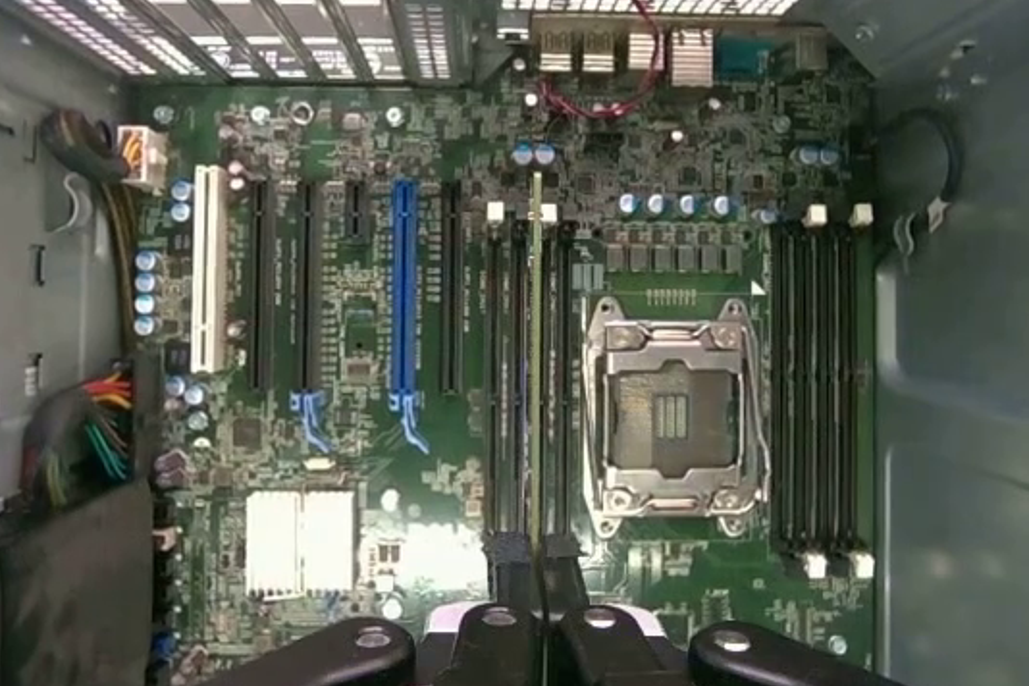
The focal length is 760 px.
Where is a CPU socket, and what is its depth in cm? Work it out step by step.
Location: (671, 386)
Edges: (675, 322), (675, 515)
Size in the image = 515 - 322 = 193 px
Physical size ≈ 8.2 cm
Depth = focal length × physical size / size in the image = 760 × 8.2 / 193 = 32.3 cm
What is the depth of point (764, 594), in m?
0.327
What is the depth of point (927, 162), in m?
0.295
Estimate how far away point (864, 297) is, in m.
0.332
